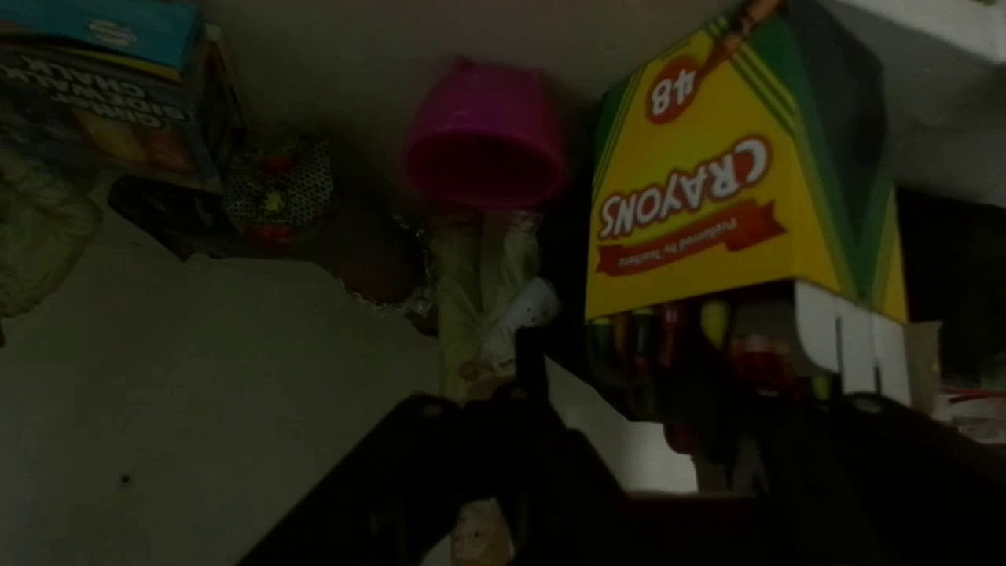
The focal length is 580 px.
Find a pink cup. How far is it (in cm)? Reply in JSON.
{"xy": [466, 152], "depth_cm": 21.7}
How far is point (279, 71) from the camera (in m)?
0.209
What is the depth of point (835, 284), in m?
0.141
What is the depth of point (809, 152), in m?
0.145
